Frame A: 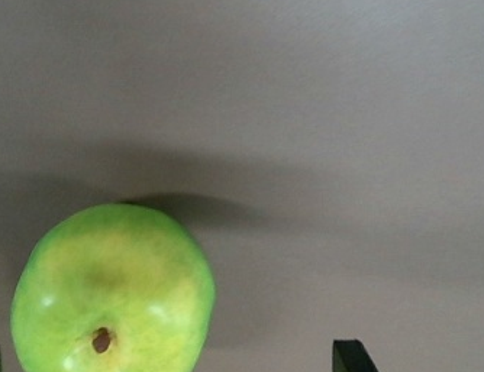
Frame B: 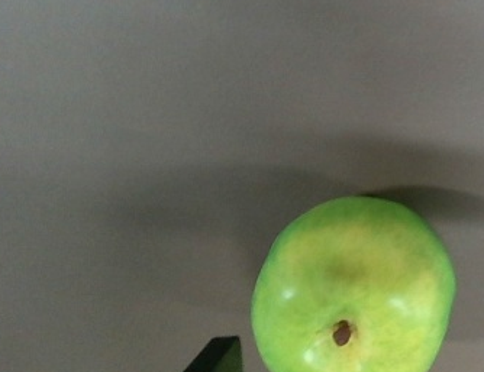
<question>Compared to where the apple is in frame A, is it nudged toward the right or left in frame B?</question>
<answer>Right.</answer>
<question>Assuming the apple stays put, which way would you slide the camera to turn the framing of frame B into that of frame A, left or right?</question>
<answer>Right.</answer>
